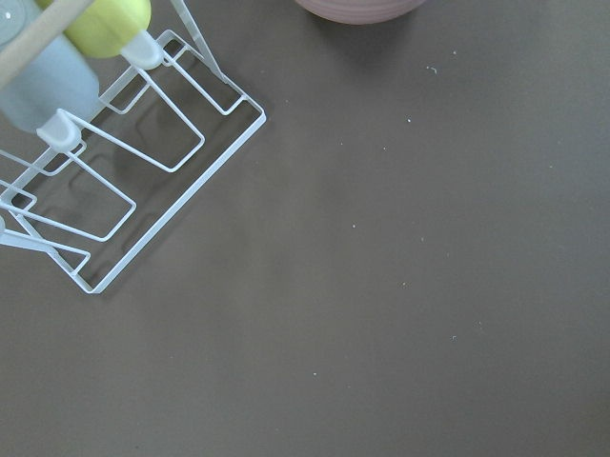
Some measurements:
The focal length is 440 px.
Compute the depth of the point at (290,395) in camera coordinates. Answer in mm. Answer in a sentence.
The depth of the point at (290,395) is 372mm.
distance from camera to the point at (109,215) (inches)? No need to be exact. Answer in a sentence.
From the viewpoint of this photo, the point at (109,215) is 16in away.
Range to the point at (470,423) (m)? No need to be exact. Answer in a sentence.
Measured from the camera, the point at (470,423) is 0.36m away.
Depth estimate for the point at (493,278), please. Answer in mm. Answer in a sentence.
The z-distance from the camera to the point at (493,278) is 377mm.
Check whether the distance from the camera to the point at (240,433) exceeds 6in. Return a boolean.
true
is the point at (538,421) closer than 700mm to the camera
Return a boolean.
true
